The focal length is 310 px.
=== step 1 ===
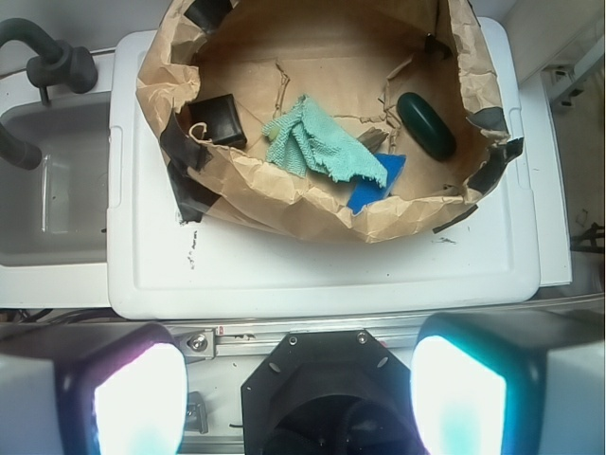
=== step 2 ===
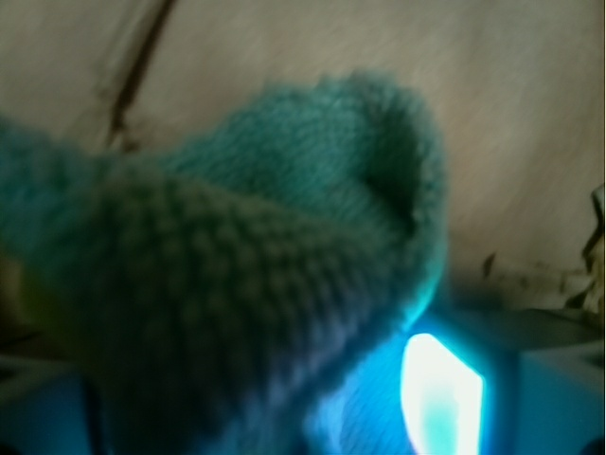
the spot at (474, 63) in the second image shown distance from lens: 0.05 meters
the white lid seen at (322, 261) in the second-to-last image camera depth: 0.28 meters
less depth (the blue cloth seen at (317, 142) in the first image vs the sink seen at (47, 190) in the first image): The blue cloth
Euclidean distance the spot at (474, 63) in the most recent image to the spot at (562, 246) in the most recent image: 0.04 meters
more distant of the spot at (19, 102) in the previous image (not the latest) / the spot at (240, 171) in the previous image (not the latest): The spot at (19, 102) in the previous image (not the latest)
